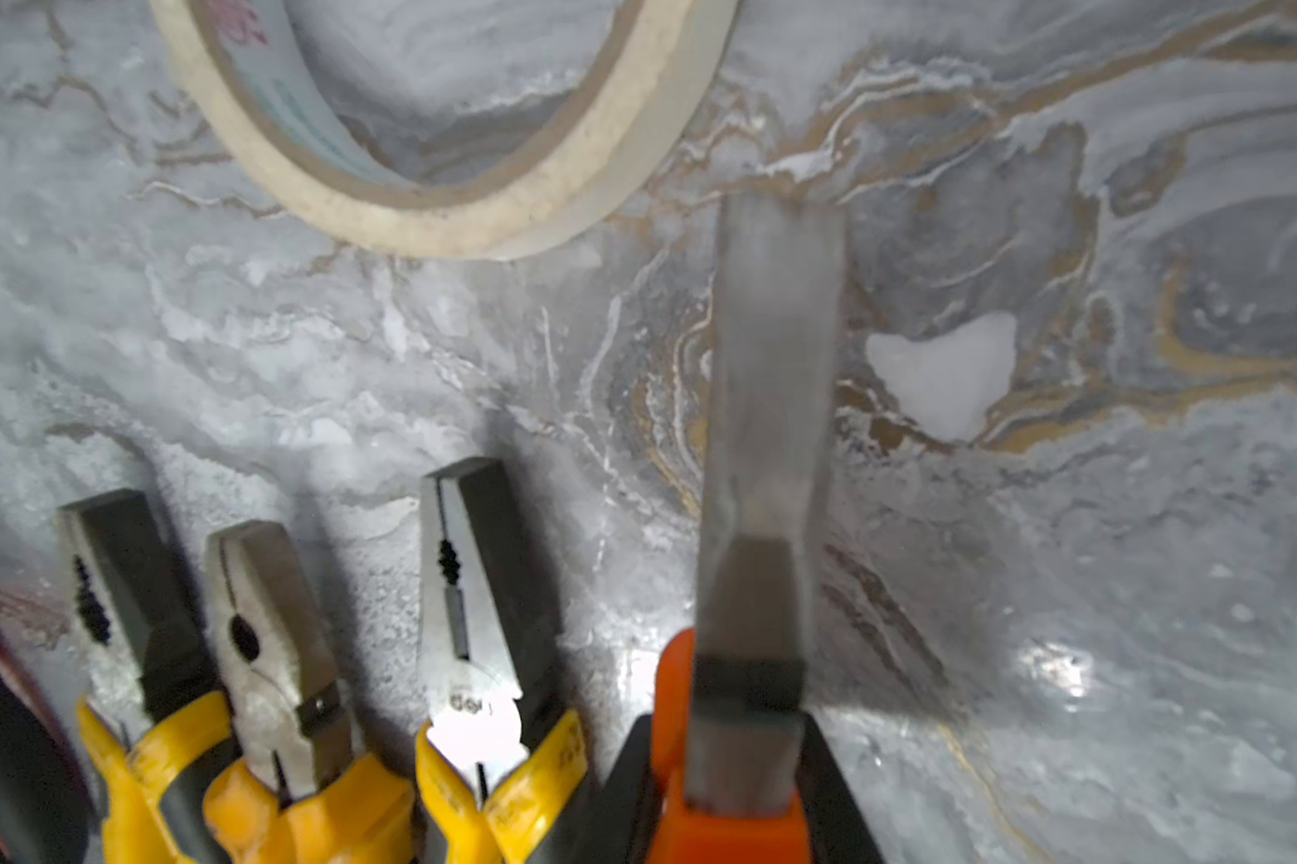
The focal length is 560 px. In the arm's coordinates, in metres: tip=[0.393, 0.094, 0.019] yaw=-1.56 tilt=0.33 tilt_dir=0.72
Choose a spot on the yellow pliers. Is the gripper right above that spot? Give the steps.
Yellow pliers: at (465, 624)
Where the gripper would land: (746, 702)
Error right in the image ≈ -0.048 m
Error up in the image ≈ 0.017 m
Image right, in the arm's axes = (cos(yaw), sin(yaw)) = (cos(-1.56), sin(-1.56)) = (0.011, -1.000)
Image up, in the arm's axes = (-sin(yaw), cos(yaw)) = (1.000, 0.011)
Move = error right × image right + error up × image up = -0.048 × (0.011, -1.000) + 0.017 × (1.000, 0.011) = (0.016, 0.048) m
Target = tip + move = (0.393, 0.094) + (0.016, 0.048) = (0.409, 0.142) m
Length of the move = √(0.016² + 0.048²) = 0.051 m
Lined up (within 0.02 m)? 0.051 ≥ 0.02, so no
